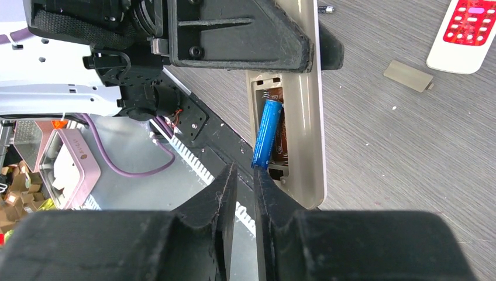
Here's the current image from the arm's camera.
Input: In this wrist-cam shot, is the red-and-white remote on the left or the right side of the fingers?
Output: right
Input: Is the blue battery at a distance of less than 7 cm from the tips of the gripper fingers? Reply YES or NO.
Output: YES
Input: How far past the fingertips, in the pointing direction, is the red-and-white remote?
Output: 20.5 cm
